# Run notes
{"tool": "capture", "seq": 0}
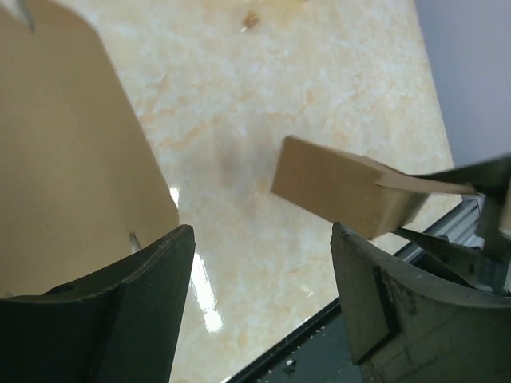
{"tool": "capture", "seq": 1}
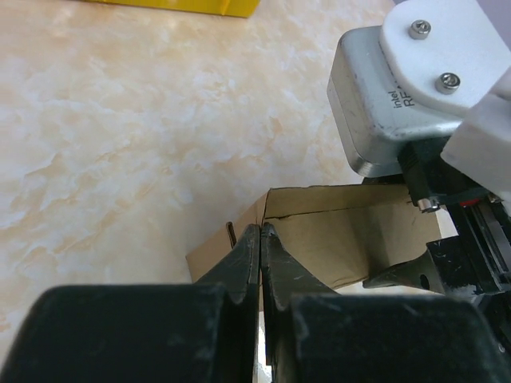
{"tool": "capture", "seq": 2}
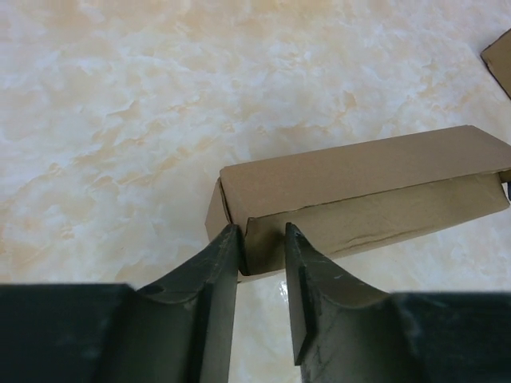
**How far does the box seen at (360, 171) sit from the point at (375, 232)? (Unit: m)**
Approx. 0.034 m

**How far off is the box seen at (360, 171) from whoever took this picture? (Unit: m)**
Approx. 0.169 m

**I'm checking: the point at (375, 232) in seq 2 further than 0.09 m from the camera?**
Yes

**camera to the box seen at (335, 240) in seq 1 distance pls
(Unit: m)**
Approx. 0.197 m

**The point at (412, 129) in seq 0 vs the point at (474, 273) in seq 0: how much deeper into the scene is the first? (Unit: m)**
Approx. 0.396 m

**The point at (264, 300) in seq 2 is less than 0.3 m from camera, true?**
Yes

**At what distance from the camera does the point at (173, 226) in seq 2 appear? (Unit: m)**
Approx. 0.233 m

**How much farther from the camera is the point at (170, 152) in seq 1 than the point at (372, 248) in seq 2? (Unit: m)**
0.108 m

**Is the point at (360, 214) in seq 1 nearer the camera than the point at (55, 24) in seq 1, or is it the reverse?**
The point at (360, 214) in seq 1

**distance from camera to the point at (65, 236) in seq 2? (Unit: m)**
Approx. 0.212 m

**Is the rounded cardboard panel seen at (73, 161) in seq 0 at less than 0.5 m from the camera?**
Yes

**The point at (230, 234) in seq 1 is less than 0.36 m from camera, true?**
Yes

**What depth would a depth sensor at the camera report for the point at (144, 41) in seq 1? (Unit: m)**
Approx. 0.305 m

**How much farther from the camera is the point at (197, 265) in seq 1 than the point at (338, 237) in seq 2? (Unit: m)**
0.071 m

